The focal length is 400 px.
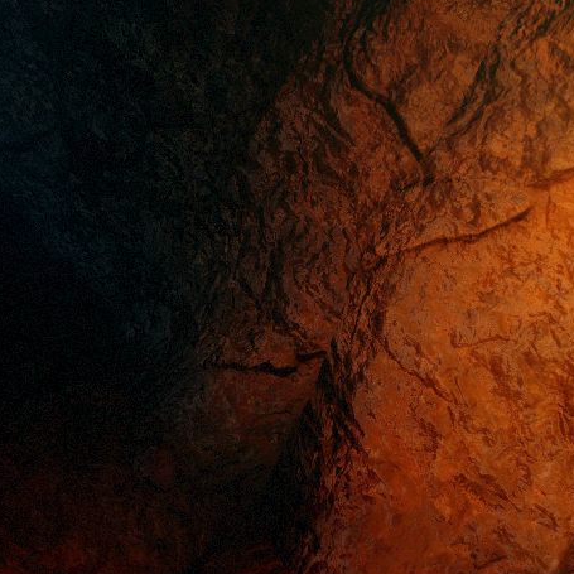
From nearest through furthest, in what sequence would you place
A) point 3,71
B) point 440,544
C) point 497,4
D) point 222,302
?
point 440,544, point 497,4, point 222,302, point 3,71

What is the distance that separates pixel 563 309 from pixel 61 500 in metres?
3.45

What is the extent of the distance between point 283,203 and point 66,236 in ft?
9.79

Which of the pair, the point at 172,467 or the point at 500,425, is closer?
the point at 500,425

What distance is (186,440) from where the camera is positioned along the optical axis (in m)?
3.20

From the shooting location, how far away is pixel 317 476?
2862 mm

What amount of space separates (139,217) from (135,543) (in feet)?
11.0

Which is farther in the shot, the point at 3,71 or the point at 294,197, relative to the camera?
the point at 3,71

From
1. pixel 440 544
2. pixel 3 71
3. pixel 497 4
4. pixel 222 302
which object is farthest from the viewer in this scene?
pixel 3 71

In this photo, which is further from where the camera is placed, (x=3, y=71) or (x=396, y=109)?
(x=3, y=71)

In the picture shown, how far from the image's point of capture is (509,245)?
2713mm

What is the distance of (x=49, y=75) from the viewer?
5254 mm

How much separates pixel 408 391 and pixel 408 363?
0.66 ft

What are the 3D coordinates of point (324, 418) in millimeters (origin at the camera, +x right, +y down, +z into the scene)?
(304, 1038, 3062)

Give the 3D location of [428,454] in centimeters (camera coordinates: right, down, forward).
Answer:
(101, 120, 271)

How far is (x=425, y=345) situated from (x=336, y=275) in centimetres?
87

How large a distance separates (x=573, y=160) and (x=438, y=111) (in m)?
1.03

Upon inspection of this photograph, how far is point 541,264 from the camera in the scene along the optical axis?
265 centimetres

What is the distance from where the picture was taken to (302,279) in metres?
3.33

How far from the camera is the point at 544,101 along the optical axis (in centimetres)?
270

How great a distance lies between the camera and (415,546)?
256 centimetres

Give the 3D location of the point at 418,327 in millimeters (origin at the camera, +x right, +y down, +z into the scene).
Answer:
(952, 301, 2828)

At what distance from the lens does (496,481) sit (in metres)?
2.68
